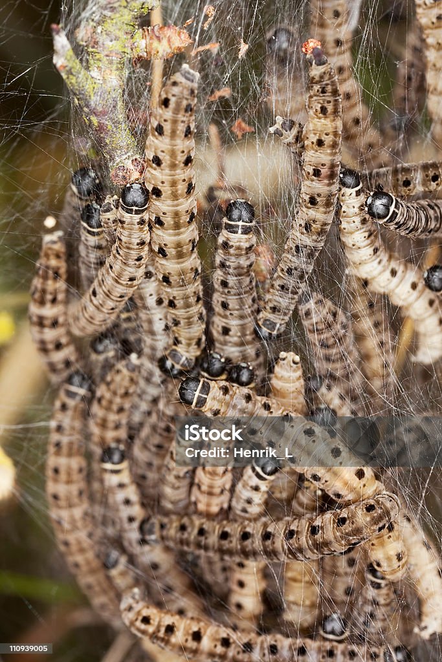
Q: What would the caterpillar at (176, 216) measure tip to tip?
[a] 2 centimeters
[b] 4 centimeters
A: [a]
